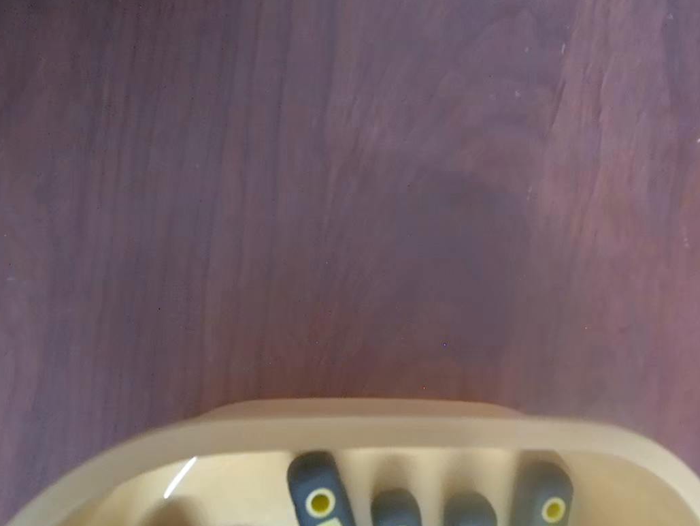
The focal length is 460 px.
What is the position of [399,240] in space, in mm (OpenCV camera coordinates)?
(17, -6, 153)

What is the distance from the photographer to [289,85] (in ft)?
0.499

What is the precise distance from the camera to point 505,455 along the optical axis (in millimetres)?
148

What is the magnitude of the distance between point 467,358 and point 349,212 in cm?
6.1

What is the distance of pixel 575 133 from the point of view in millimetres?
157

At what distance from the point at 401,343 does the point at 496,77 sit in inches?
3.50

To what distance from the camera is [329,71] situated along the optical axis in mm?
153

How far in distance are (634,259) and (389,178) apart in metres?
0.094

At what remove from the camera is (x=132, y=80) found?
0.150 m

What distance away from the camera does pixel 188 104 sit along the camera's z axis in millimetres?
151

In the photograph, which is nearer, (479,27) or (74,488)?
(74,488)

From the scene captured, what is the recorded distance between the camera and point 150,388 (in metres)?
0.147

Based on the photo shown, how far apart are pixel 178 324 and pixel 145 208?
34 mm

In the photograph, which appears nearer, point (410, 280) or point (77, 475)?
point (77, 475)

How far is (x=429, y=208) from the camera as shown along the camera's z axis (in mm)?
153

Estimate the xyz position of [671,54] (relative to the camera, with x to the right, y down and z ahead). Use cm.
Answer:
(11.6, -6.9, 16.0)

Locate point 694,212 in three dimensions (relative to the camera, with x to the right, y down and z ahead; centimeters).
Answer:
(12.9, -1.8, 15.9)

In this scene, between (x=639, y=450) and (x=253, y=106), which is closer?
(x=639, y=450)

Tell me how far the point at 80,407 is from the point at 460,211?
132mm

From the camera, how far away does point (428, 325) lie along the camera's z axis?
0.499 ft

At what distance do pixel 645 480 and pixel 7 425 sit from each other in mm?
179
